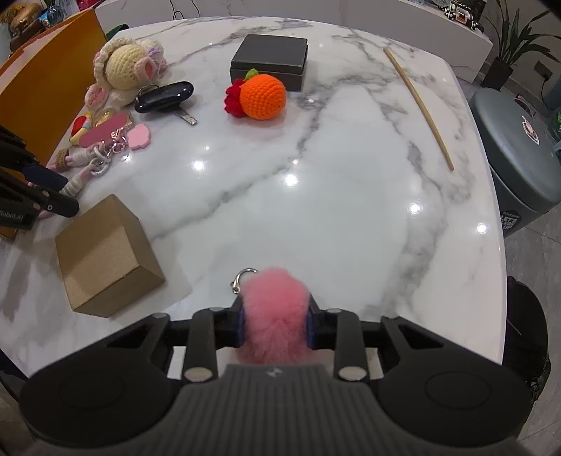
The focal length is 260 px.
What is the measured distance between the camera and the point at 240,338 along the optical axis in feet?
0.316

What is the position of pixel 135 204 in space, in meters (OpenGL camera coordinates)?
(-0.118, 0.027, -0.199)

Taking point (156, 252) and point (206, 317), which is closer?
point (206, 317)

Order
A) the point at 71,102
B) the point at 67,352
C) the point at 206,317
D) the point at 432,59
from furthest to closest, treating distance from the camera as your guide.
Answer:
the point at 432,59
the point at 71,102
the point at 67,352
the point at 206,317

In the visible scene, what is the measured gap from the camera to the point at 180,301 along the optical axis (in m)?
0.171

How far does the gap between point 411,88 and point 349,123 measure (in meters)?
0.124

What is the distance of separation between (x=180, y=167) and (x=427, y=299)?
0.747 feet

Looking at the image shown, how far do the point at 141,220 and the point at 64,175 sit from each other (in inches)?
5.31

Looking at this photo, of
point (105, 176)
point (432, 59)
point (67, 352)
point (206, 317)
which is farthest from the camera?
point (432, 59)

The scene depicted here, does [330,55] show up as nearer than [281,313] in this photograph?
No

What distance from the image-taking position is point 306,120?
231 millimetres

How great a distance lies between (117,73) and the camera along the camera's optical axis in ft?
0.626

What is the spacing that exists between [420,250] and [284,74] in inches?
8.08

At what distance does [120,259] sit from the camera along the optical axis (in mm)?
133

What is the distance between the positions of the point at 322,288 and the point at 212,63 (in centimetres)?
29.0

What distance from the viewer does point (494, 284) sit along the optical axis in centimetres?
17.4

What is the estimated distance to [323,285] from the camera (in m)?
0.176

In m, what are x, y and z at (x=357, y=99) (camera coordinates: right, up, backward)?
(0.087, 0.147, -0.246)

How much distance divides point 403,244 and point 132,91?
1.006 feet

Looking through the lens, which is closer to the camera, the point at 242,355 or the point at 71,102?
the point at 242,355

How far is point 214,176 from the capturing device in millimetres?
208

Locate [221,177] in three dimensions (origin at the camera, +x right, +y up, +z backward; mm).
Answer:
(-44, 47, -207)

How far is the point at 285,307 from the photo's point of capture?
0.364 ft
